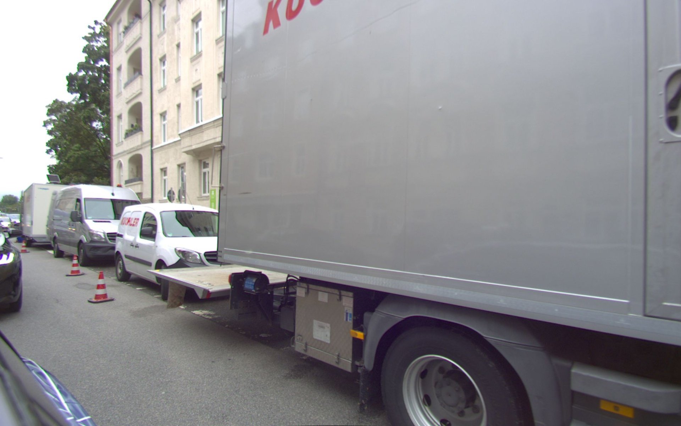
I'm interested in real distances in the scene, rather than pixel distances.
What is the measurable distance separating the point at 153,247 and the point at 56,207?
10.2 m

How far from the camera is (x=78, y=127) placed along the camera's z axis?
40.6m

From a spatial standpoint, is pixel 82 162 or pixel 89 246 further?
pixel 82 162

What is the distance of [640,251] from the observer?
1391 mm

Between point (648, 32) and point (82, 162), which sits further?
point (82, 162)

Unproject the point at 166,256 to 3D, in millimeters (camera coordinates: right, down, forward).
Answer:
(-2927, 760, 6133)

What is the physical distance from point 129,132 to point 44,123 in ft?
68.8

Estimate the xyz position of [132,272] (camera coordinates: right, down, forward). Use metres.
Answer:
(-4.28, 1.25, 7.49)

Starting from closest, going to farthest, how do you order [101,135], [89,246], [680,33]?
[680,33] < [89,246] < [101,135]

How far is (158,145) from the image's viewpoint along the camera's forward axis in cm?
2368

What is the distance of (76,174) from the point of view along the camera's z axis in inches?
1528

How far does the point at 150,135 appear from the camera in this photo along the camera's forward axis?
24612mm

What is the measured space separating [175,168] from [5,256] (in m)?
17.5

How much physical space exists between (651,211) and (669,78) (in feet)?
1.62

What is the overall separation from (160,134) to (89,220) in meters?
14.7

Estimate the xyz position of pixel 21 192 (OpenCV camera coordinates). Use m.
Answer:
(-16.76, -1.00, 18.92)

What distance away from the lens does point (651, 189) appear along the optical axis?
1.40 m

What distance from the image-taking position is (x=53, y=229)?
13.2 meters

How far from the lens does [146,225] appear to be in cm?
726

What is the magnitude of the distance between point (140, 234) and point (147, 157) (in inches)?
842

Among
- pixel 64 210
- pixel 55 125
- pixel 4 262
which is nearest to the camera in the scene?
pixel 4 262

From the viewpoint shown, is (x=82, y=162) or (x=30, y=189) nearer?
(x=30, y=189)

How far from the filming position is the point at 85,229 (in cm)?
1040
